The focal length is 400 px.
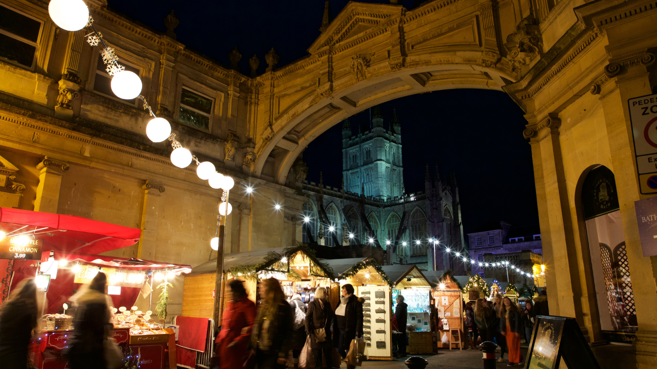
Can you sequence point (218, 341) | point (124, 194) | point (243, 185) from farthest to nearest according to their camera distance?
point (243, 185) → point (124, 194) → point (218, 341)

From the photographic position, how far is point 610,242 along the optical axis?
7734 millimetres

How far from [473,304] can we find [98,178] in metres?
13.2

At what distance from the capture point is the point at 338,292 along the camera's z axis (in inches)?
491

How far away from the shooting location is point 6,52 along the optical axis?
34.7 feet

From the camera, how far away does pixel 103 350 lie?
4.37 metres

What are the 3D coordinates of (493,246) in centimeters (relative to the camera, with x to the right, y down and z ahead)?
(2692, 1009, 6606)

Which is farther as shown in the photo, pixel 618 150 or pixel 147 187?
pixel 147 187

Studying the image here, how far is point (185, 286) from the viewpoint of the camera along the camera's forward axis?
460 inches

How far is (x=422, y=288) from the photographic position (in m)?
14.5

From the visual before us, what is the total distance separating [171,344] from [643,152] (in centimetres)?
925

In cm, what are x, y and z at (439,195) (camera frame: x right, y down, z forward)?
(1535, 149, 5572)

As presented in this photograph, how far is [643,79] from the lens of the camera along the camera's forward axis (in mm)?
5984

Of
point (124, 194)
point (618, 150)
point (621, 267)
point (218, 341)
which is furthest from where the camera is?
point (124, 194)

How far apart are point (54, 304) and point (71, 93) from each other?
572 centimetres

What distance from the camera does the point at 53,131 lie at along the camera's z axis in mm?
10812

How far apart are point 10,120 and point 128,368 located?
278 inches

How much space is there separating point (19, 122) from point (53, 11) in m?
7.39

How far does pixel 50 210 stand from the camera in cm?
1040

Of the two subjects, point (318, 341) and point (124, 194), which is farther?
point (124, 194)

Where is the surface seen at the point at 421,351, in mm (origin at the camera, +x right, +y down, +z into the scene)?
(2915, 5216, 12641)

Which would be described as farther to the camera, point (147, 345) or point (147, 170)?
point (147, 170)

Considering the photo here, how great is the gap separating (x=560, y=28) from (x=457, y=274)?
47636 millimetres
